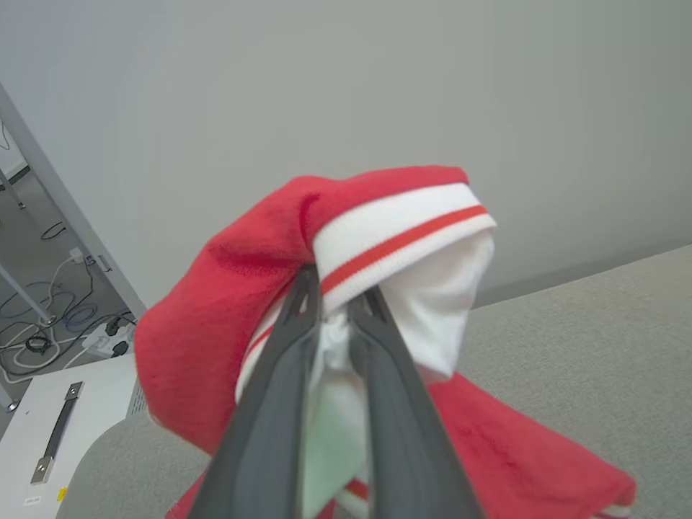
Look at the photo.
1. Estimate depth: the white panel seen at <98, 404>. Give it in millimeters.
Approx. 656 mm.
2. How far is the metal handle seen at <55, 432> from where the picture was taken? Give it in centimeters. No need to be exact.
Approx. 61 cm.
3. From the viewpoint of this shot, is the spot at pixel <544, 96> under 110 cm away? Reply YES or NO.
YES.
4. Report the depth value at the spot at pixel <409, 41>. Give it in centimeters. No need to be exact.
Approx. 43 cm.
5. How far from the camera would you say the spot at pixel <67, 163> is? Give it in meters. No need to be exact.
Approx. 0.44 m.
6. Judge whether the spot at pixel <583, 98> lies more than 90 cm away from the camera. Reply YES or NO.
NO.
